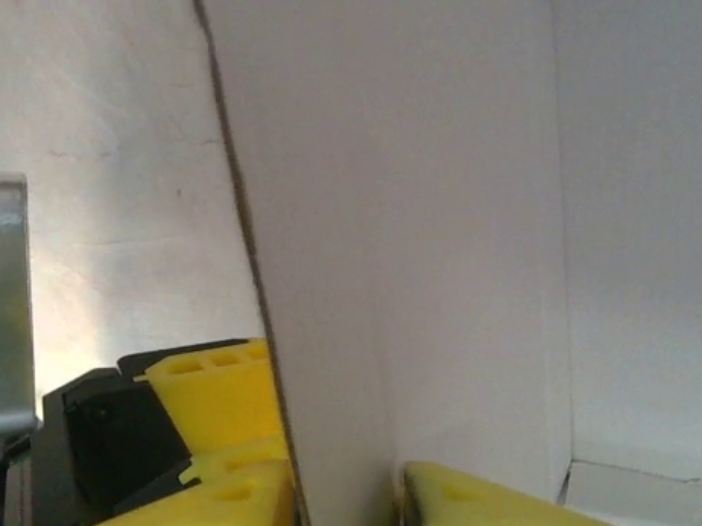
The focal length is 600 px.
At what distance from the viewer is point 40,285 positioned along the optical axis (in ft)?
1.260

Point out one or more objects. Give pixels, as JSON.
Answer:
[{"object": "upright box wall", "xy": [359, 204]}]

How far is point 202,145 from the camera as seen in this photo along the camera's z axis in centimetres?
28.6

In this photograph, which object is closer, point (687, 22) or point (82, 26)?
point (687, 22)

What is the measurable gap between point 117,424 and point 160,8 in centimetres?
19.7

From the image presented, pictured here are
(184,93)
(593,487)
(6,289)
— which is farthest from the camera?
(184,93)

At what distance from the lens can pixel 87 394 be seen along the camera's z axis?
152 millimetres

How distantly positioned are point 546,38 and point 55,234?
0.299 metres

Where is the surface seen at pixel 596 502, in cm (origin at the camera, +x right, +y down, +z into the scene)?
(10.7, 10.5, 26.1)

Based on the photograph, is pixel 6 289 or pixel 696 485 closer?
pixel 6 289

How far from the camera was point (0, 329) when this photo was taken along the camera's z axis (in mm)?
103

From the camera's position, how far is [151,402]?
156mm

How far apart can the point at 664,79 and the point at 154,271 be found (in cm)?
26.1

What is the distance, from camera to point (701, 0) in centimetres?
18.3

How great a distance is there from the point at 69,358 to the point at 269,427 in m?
0.283

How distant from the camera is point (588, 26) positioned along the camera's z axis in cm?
19.9

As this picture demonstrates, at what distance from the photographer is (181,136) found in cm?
29.0

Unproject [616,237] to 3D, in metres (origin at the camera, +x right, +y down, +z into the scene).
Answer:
(0.096, -0.009, 0.219)
